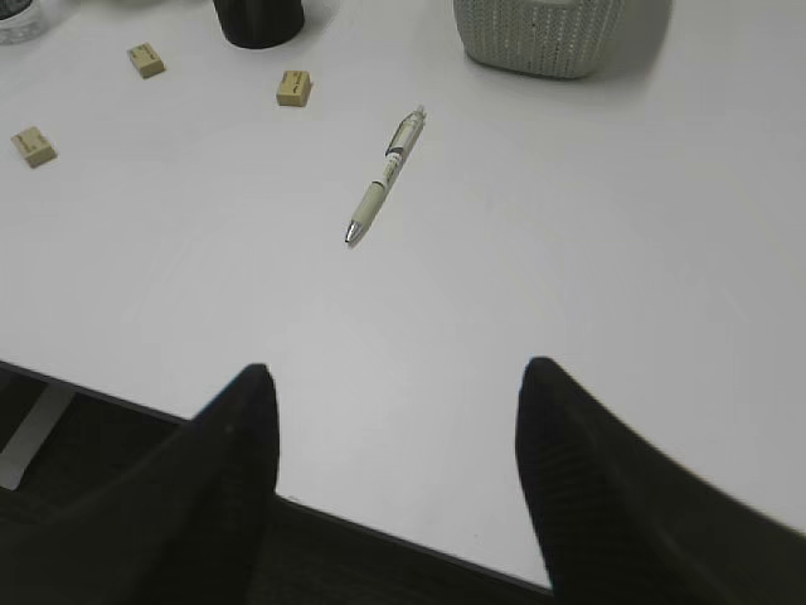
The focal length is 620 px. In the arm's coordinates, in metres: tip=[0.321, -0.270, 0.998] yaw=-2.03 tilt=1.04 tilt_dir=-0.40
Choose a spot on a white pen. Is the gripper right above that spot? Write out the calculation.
White pen: at (409, 129)
Going straight down, the gripper lands at: (439, 589)
Error right in the image ≈ -0.005 m
Error up in the image ≈ 0.320 m
Image right, in the arm's axes = (cos(yaw), sin(yaw)) = (cos(-2.03), sin(-2.03)) = (-0.443, -0.896)
Image up, in the arm's axes = (-sin(yaw), cos(yaw)) = (0.896, -0.443)
Move = error right × image right + error up × image up = -0.005 × (-0.443, -0.896) + 0.320 × (0.896, -0.443) = (0.289, -0.137) m
Target = tip + move = (0.321, -0.270) + (0.289, -0.137) = (0.610, -0.407) m
Distance to move = √(0.289² + (-0.137)²) = 0.320 m
Lined up (within 0.02 m)? 0.320 ≥ 0.02, so no
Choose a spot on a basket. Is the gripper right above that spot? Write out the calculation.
Basket: at (556, 38)
Going straight down, the gripper lands at: (439, 589)
Error right in the image ≈ 0.108 m
Error up in the image ≈ 0.364 m
Image right, in the arm's axes = (cos(yaw), sin(yaw)) = (cos(-2.03), sin(-2.03)) = (-0.443, -0.896)
Image up, in the arm's axes = (-sin(yaw), cos(yaw)) = (0.896, -0.443)
Move = error right × image right + error up × image up = 0.108 × (-0.443, -0.896) + 0.364 × (0.896, -0.443) = (0.278, -0.258) m
Target = tip + move = (0.321, -0.270) + (0.278, -0.258) = (0.599, -0.528) m
Distance to move = √(0.278² + (-0.258)²) = 0.379 m
Lined up (within 0.02 m)? 0.379 ≥ 0.02, so no
